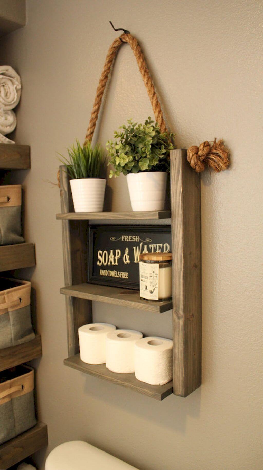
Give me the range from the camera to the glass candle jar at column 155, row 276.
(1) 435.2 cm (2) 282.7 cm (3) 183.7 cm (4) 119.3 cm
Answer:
4
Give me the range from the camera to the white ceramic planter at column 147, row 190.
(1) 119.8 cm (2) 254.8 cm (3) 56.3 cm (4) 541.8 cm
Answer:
1
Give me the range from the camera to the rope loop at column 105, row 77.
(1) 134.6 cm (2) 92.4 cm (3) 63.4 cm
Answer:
1
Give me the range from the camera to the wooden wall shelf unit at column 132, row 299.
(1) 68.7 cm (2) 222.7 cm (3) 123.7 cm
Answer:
3
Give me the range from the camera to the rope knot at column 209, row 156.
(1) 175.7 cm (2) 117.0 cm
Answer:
2
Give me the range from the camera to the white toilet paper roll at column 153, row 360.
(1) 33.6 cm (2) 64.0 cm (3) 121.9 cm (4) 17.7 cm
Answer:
3
